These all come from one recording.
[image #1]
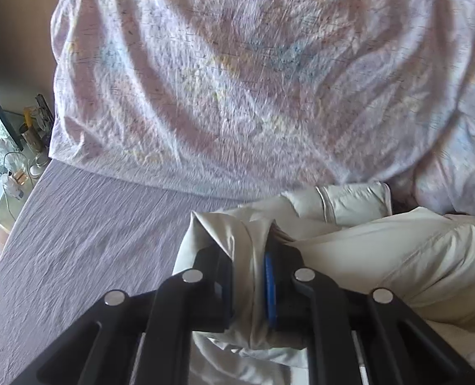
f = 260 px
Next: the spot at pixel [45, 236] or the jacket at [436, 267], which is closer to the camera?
the jacket at [436, 267]
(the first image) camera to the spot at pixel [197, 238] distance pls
11.9 cm
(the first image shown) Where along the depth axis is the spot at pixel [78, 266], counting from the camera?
27.5 cm
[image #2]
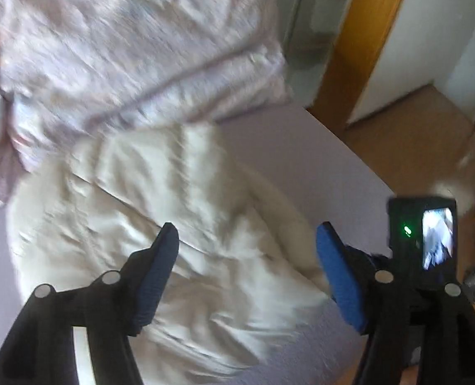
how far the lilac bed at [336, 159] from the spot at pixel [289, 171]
11.5 cm
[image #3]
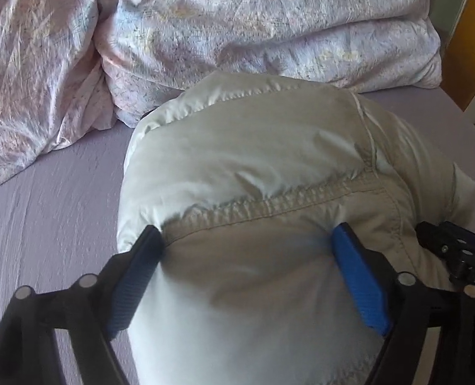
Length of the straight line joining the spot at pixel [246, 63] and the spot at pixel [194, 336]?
31.8 cm
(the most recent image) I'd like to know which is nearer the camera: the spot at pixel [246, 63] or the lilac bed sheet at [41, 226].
the lilac bed sheet at [41, 226]
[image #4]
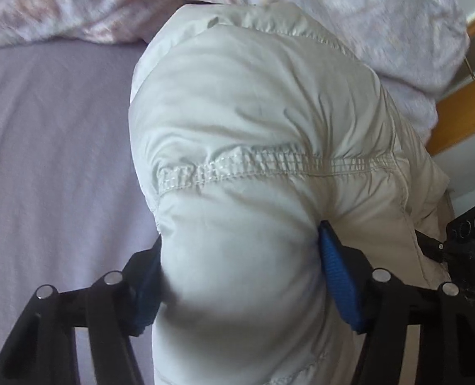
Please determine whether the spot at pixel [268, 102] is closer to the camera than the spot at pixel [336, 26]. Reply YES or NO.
YES
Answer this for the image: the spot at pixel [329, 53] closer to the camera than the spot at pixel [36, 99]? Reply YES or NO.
YES
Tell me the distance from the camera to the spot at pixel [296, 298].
9.5 cm
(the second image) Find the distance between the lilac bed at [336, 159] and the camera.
48.9 cm
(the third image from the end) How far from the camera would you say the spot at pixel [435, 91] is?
253.4 cm
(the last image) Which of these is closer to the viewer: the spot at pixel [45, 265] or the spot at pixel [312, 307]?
the spot at pixel [312, 307]
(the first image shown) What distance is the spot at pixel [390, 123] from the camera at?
25.7 cm
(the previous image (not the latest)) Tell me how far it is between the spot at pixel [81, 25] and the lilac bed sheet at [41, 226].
25.1 cm
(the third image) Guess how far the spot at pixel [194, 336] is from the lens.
10.0 cm
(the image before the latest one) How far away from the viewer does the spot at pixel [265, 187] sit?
11.8 cm
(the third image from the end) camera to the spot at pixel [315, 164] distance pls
47.3 cm
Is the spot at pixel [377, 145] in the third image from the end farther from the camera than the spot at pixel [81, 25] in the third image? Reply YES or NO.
YES
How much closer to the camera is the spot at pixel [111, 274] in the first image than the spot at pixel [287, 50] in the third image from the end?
89.6 cm
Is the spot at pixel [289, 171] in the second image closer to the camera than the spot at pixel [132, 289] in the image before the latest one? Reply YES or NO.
NO
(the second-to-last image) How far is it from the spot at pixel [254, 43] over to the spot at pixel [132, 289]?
29.6 cm
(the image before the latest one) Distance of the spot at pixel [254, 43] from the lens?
27.4 cm
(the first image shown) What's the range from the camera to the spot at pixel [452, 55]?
19.9 cm
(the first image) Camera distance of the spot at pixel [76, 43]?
25.1 cm
